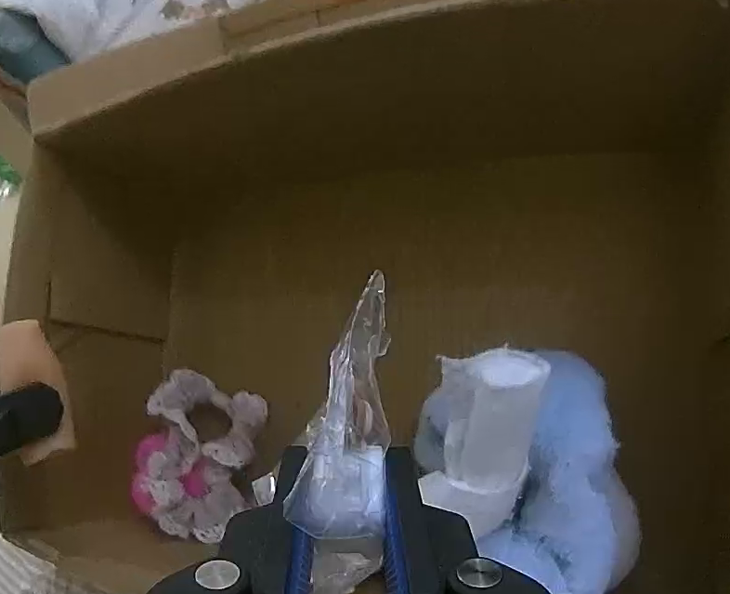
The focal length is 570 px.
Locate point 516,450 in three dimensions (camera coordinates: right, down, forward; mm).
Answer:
(43, 43, 153)

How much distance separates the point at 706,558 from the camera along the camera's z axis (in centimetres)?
16.3

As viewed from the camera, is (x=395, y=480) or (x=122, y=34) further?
(x=122, y=34)

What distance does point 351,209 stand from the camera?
267 mm

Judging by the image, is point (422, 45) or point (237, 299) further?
point (237, 299)

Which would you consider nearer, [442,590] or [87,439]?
[442,590]

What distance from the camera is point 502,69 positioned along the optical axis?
17.1cm

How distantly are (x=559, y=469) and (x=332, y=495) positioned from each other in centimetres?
8.5

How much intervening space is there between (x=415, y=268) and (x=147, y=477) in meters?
0.16

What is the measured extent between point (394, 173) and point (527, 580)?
8.32 inches

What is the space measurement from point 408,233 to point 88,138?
5.90 inches

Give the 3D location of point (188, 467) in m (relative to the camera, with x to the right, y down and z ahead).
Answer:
(-0.080, 0.076, 0.242)

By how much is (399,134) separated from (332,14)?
158 mm

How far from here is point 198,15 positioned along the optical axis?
1.761 feet

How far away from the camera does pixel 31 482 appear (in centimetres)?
21.5

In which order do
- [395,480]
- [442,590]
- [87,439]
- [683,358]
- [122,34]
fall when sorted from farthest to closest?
[122,34], [87,439], [683,358], [395,480], [442,590]

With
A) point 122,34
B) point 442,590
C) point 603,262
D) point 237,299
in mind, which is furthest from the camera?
point 122,34

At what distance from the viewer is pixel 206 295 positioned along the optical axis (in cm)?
29.7

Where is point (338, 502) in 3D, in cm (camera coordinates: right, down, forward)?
(-0.5, 3.7, 9.9)

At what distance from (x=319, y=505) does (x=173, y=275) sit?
0.24 m

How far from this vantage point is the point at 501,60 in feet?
0.55

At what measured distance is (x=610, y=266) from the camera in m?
0.21

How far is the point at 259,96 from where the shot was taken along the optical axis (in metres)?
0.20
